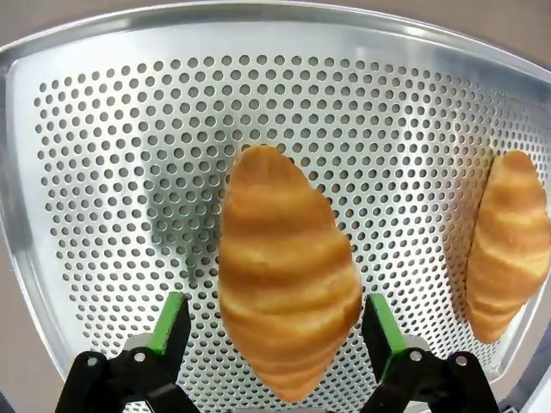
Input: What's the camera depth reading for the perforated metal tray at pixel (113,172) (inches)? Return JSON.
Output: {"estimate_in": 5.4}
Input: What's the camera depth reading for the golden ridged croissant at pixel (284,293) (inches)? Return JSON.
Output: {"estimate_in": 4.8}
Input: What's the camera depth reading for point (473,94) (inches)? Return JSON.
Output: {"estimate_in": 6.0}
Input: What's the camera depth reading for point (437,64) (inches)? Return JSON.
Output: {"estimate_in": 5.6}
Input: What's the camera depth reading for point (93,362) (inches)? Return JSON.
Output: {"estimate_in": 3.1}
